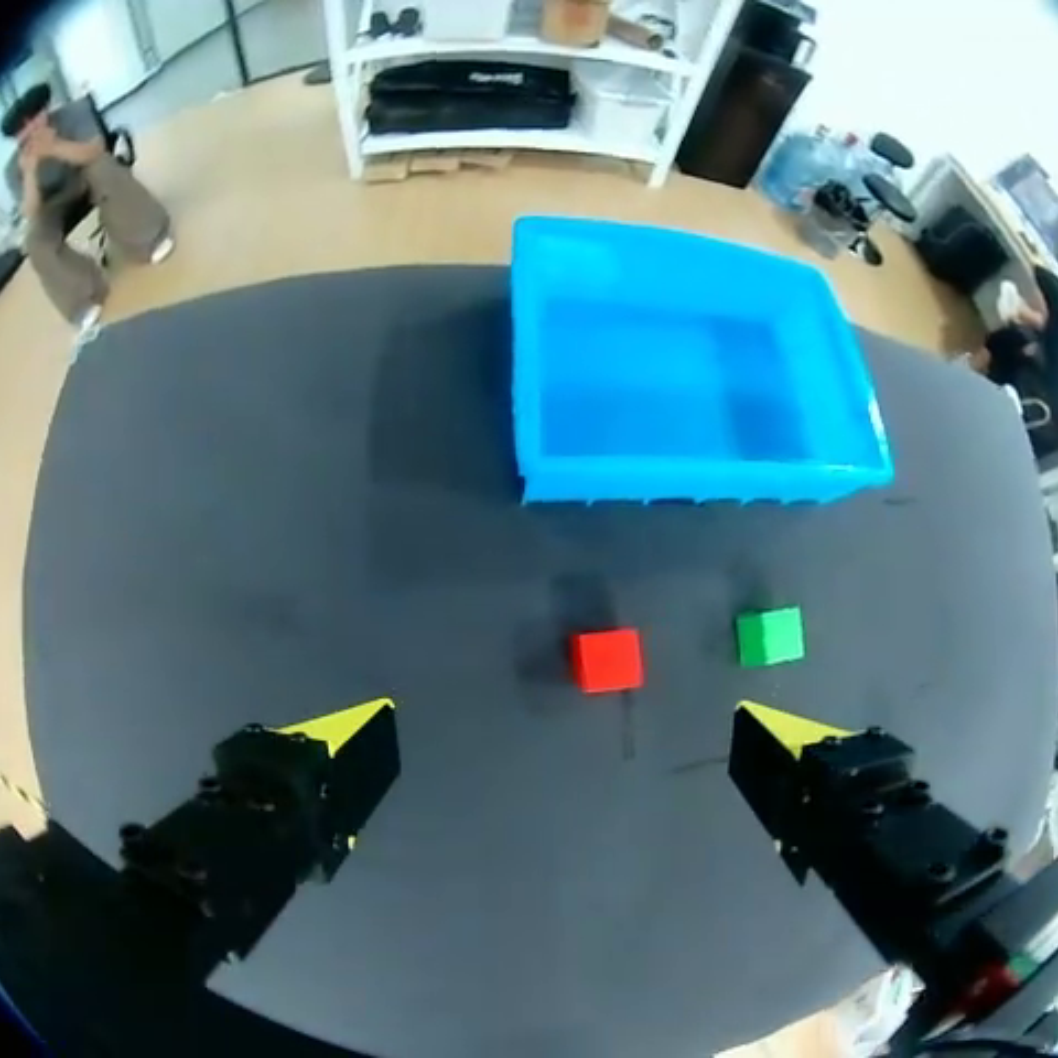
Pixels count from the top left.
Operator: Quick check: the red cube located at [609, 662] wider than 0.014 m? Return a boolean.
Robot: True
